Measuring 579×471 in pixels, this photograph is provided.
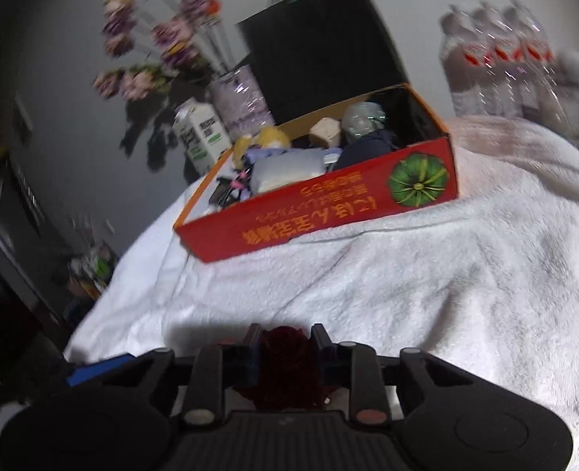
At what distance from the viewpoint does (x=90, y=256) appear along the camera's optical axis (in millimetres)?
1453

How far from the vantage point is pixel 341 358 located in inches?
3.72

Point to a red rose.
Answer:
(286, 356)

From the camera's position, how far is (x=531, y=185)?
191 millimetres

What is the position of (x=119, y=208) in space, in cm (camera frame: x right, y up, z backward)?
(-83.1, 14.6, -126.3)

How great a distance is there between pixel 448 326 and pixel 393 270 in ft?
0.273

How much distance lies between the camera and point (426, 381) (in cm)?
6.4

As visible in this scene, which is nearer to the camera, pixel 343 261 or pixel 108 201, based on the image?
pixel 343 261

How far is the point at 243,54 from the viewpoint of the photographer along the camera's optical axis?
55.8 centimetres

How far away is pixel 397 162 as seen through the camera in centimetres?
23.6

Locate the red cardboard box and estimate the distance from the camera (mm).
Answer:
(326, 221), 298 mm

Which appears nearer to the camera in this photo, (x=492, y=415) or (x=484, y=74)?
(x=492, y=415)

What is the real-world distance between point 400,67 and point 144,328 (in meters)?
0.502

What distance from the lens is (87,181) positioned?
1251 mm

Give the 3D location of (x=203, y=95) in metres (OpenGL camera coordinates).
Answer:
(-0.227, 0.377, -0.702)

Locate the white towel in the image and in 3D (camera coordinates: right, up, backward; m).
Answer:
[444,292], at (0.099, -0.035, -0.167)

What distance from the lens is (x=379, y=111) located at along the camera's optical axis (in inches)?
14.31

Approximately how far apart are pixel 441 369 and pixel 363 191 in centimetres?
20.9

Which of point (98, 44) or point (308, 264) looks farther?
point (98, 44)

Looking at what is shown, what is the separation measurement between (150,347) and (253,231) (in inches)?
6.71
